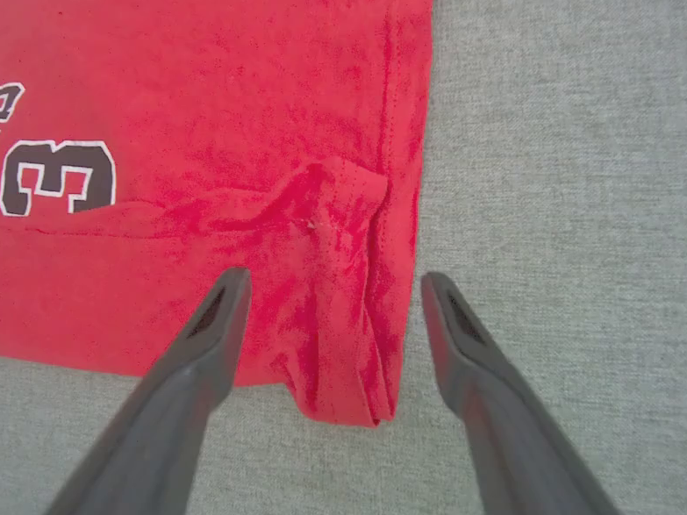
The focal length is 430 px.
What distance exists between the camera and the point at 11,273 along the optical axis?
0.689 feet

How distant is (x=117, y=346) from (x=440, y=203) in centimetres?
14.9

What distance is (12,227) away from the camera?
214 mm

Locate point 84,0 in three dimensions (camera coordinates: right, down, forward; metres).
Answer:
(-0.146, -0.146, 0.228)

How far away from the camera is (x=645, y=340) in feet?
0.445

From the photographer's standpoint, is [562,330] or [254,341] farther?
[254,341]

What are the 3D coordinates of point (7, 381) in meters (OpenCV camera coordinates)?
(-0.173, 0.064, 0.212)

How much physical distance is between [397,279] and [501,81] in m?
0.080

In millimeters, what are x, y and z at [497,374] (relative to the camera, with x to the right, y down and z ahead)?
(27, 20, 78)

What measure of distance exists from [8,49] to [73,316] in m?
0.178

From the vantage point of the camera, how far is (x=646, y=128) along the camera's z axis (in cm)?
14.0

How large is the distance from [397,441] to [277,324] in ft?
0.195

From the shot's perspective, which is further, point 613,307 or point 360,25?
point 360,25

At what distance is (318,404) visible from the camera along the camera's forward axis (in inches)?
6.14

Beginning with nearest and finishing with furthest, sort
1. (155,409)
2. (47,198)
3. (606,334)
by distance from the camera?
(155,409) → (606,334) → (47,198)

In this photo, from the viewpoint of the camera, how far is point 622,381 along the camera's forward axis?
0.137 meters

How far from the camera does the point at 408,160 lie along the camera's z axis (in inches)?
6.23

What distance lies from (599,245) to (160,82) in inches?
7.64

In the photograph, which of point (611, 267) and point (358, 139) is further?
point (358, 139)

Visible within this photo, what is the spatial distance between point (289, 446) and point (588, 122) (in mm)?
157

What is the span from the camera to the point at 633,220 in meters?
0.139

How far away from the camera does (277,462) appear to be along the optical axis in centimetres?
16.8

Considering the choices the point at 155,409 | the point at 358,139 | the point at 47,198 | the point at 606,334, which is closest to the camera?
the point at 155,409
